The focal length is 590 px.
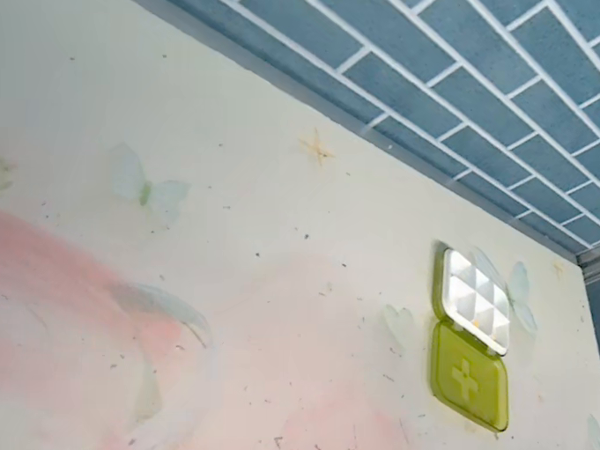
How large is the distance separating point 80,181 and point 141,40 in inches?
4.01

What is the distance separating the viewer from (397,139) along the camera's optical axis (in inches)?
22.90

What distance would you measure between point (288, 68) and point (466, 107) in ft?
0.521

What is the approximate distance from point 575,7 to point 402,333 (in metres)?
0.273

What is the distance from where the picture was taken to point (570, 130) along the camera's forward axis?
0.569 metres

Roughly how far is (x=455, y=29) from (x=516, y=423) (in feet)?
1.062

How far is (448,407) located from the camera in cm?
45.5

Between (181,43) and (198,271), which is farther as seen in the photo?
(181,43)

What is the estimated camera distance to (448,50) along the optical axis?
49.0cm

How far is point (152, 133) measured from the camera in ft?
1.265

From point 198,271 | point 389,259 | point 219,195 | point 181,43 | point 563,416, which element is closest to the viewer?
point 198,271

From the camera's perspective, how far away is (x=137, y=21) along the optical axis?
1.348ft

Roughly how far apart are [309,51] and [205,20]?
73 millimetres

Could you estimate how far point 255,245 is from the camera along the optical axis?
398mm

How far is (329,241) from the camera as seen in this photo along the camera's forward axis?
0.442 meters

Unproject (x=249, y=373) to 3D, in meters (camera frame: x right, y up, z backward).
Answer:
(-0.026, -0.081, -0.357)

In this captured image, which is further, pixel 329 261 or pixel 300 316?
pixel 329 261

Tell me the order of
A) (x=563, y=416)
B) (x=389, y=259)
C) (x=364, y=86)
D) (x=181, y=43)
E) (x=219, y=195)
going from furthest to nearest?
(x=563, y=416), (x=364, y=86), (x=389, y=259), (x=181, y=43), (x=219, y=195)

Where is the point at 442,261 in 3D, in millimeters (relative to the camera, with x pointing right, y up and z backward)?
(127, -30, -525)

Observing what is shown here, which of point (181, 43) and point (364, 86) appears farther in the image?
point (364, 86)

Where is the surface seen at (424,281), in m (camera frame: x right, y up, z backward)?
(0.104, -0.044, -0.496)

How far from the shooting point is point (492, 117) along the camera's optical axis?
1.823 ft
